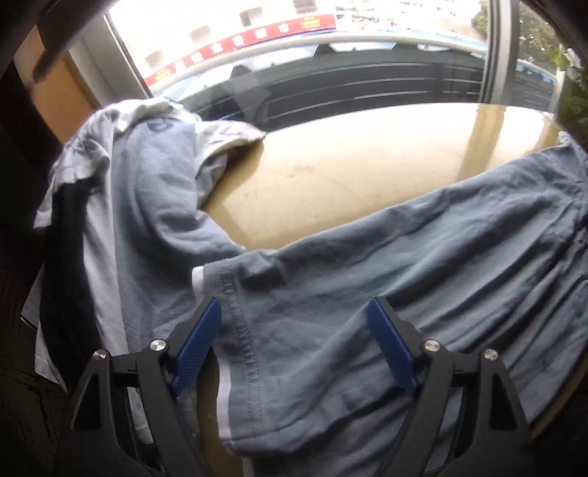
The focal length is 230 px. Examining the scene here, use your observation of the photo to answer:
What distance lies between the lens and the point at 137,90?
0.245 m

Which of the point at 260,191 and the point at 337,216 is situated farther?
the point at 260,191

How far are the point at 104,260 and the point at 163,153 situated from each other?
0.375 ft

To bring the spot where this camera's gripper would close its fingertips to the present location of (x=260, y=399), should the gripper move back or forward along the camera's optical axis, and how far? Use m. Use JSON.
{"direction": "back", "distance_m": 0.031}

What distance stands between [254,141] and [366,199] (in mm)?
141

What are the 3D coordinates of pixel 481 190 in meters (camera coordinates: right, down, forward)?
(0.155, -0.042, 0.136)

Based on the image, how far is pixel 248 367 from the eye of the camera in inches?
4.39

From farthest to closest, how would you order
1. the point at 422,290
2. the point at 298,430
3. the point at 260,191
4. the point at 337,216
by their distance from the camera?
the point at 260,191, the point at 337,216, the point at 422,290, the point at 298,430

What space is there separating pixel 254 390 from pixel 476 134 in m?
0.325

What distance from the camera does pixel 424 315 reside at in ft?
0.350

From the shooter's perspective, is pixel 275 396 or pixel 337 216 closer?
pixel 275 396

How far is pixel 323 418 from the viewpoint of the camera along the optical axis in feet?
0.297

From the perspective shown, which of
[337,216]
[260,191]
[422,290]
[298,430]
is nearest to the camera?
[298,430]

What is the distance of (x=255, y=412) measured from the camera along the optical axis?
0.306ft

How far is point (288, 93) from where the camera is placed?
0.447 m

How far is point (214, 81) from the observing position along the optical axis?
15.51 inches

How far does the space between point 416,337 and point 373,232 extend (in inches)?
3.05

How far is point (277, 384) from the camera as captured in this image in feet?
0.342

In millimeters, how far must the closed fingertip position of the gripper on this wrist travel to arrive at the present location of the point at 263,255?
33

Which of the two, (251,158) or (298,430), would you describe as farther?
(251,158)

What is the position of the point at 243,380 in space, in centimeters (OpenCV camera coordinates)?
(-2.9, 7.9, 10.8)

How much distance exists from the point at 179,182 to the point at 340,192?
0.138m

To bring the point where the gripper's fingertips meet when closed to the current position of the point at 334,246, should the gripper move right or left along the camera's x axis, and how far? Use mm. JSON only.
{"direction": "right", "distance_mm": 24}

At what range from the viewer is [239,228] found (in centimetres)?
17.9

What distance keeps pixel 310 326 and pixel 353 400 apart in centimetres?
5.0

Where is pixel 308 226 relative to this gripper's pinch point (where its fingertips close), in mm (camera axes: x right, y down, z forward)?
(10, -45, 34)

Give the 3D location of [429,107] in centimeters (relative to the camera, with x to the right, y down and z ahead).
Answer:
(17.7, -17.6, 22.0)
